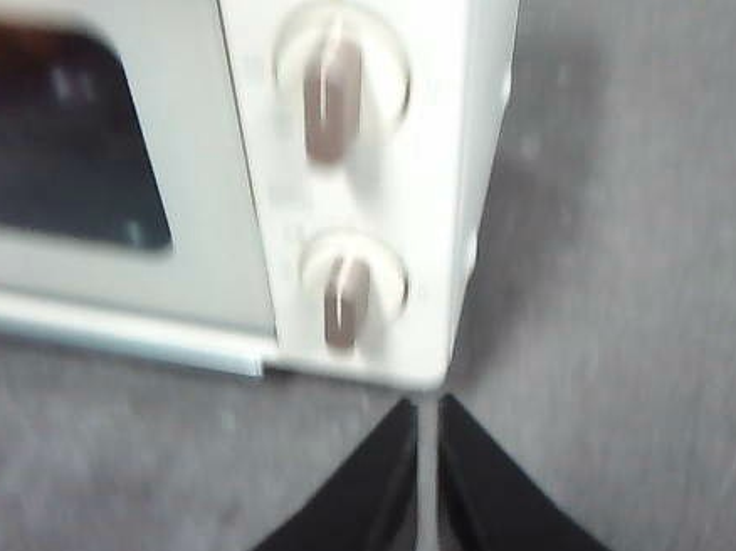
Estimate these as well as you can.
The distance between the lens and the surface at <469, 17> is 182 mm.
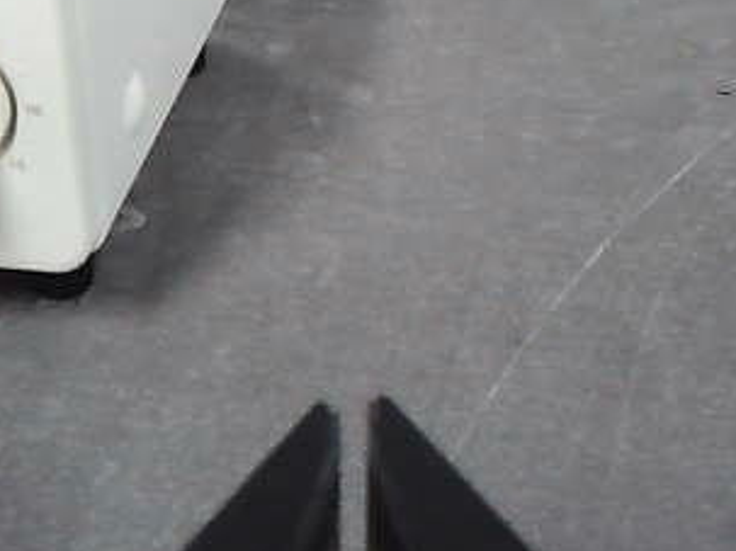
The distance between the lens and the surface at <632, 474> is 284 mm.
